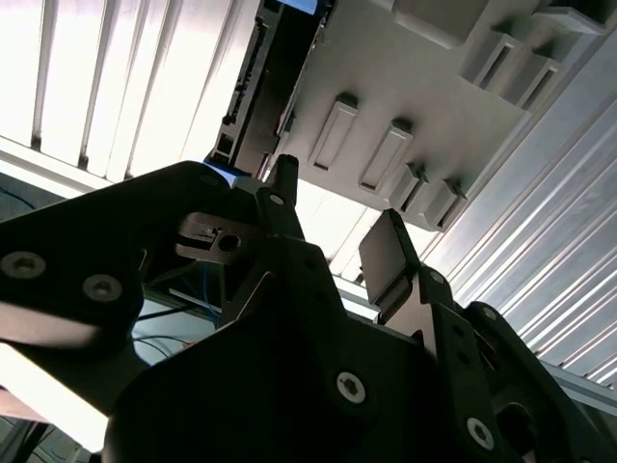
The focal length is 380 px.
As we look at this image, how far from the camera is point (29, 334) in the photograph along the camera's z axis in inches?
2.45

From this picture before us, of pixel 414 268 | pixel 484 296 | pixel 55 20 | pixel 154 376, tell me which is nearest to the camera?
pixel 154 376

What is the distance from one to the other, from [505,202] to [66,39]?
378 millimetres

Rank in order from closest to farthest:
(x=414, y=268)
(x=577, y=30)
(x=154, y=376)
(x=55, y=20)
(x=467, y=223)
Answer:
(x=154, y=376) < (x=414, y=268) < (x=577, y=30) < (x=55, y=20) < (x=467, y=223)

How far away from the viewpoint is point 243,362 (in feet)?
0.227

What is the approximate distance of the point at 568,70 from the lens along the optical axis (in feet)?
0.913

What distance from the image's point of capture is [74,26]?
0.899ft

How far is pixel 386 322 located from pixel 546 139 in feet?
0.884

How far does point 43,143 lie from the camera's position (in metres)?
0.322

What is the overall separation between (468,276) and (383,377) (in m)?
0.341

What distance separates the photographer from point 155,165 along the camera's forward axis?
332 millimetres

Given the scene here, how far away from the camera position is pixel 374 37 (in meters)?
0.265

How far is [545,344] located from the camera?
16.96 inches

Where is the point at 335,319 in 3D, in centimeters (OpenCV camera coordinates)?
(0.6, 1.8, 7.7)

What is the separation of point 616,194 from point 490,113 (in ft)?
0.483

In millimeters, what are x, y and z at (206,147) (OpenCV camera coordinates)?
(-85, -69, 321)

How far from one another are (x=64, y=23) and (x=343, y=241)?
0.281 m

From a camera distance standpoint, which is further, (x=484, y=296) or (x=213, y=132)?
(x=484, y=296)

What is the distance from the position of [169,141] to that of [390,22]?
195 millimetres

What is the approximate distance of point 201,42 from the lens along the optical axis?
0.910ft

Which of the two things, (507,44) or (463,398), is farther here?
(507,44)

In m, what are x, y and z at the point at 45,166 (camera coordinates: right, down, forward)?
(-0.232, -0.056, 0.334)

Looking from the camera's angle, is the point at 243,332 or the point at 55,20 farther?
the point at 55,20
